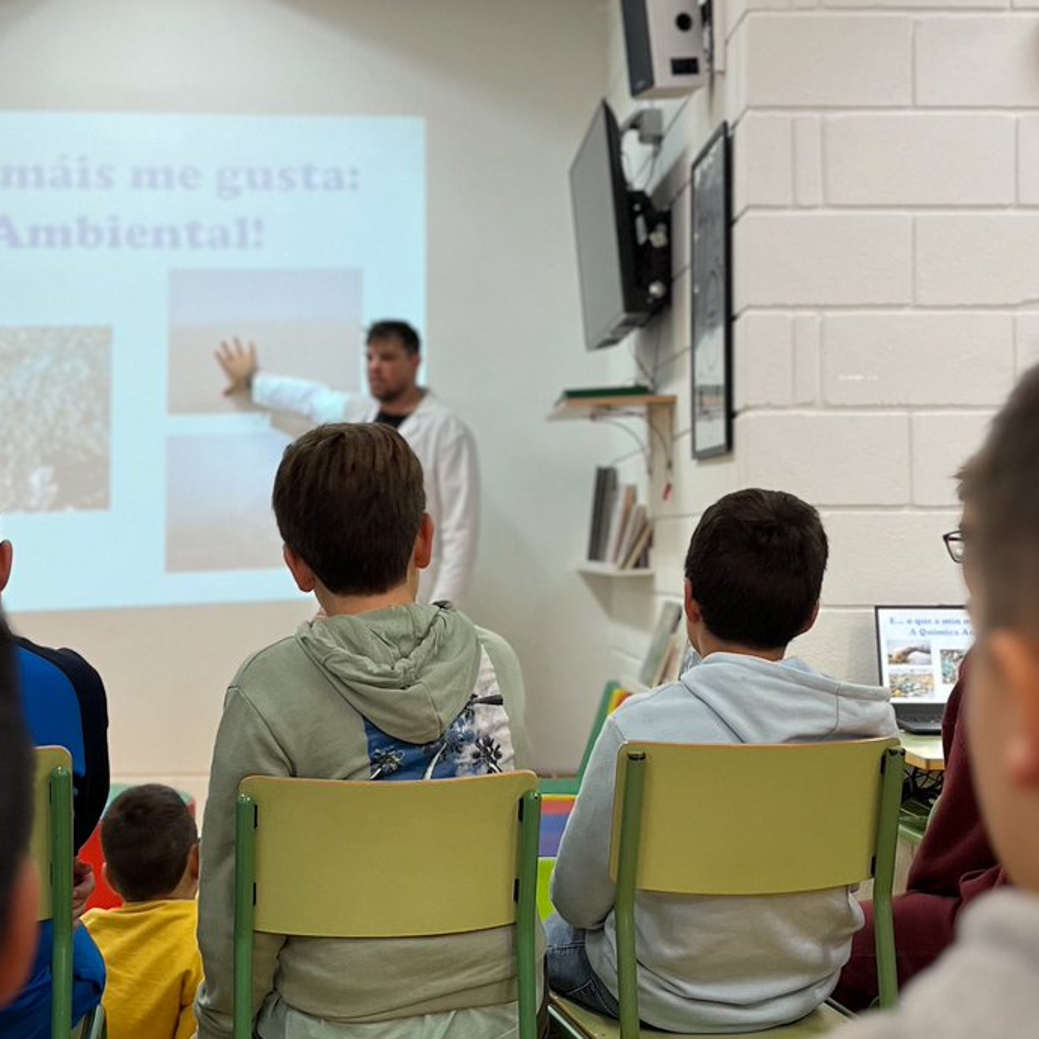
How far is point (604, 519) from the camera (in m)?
5.070
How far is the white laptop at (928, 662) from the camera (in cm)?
316.4
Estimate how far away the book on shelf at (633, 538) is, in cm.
441.8
